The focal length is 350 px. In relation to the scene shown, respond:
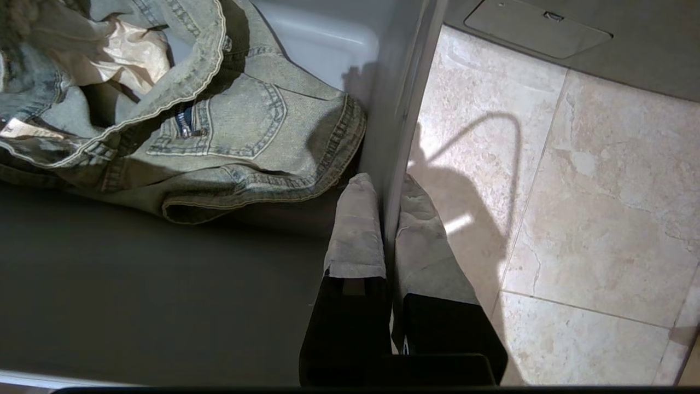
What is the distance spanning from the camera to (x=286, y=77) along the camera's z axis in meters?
0.262

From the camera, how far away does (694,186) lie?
639mm

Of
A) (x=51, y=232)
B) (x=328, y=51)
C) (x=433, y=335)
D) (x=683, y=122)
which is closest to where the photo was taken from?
(x=433, y=335)

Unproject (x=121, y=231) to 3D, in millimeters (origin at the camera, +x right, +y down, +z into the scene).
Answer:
(-144, 19, 219)

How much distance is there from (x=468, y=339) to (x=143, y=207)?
0.796ft

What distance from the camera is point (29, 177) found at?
0.786 ft

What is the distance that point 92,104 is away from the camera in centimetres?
26.0

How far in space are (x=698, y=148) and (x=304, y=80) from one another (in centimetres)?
75.8

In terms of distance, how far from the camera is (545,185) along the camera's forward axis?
2.159 feet

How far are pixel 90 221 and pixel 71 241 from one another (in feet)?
0.088

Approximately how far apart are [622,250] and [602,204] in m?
0.102

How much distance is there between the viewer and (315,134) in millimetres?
253

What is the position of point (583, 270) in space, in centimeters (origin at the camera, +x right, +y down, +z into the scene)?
(46.0, 13.8, 68.6)

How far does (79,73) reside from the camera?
10.14 inches

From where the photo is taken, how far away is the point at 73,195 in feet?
0.799

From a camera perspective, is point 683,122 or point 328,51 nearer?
point 328,51

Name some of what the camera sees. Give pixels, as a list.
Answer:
- clothes (230, 126)

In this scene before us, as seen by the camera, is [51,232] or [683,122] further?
[683,122]
